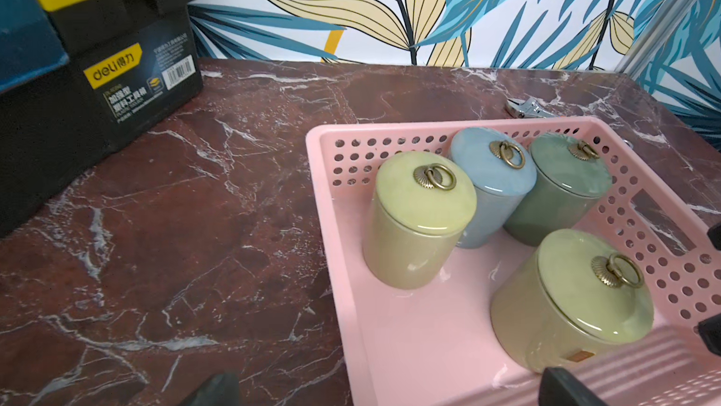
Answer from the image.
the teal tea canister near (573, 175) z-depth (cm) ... 28.3
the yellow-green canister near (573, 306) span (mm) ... 113
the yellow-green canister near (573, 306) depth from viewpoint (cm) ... 20.1
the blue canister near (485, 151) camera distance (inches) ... 10.7
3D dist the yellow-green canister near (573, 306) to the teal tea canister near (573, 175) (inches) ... 5.0
